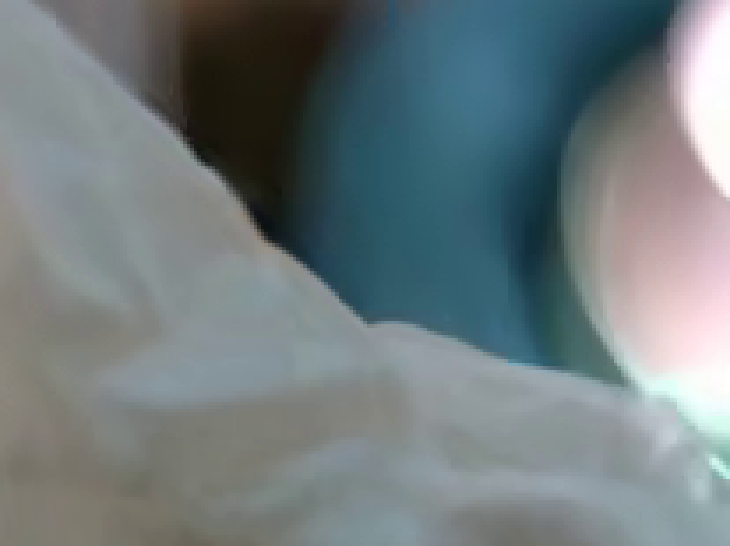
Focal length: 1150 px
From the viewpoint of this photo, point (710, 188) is 9.1 in away.
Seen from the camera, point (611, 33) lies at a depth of 12.6 in.
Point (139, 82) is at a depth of 12.3 in.
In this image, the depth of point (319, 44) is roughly 13.1 in.
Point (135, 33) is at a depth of 12.5 in.
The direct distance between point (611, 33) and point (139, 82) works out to 4.8 in.
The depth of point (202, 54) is 12.6 in.
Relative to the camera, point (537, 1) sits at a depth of 12.3 in.
